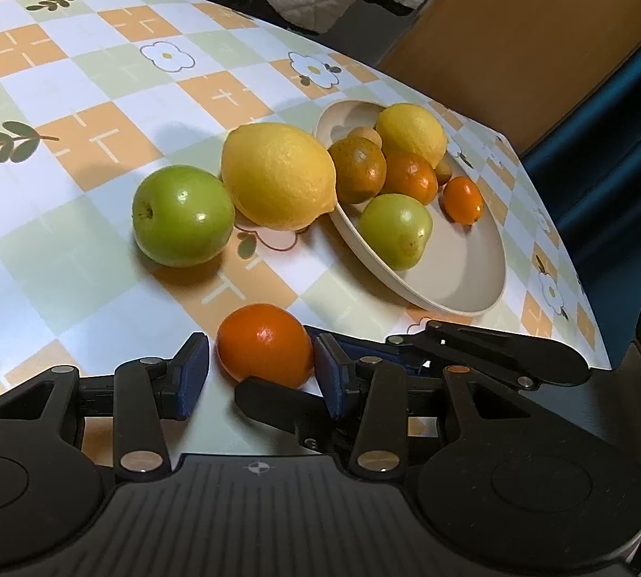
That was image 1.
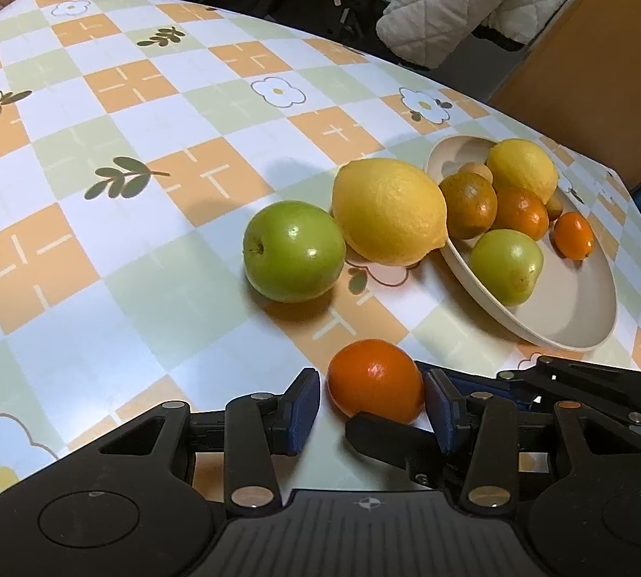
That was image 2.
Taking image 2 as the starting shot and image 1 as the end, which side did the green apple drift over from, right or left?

right

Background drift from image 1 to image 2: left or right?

right

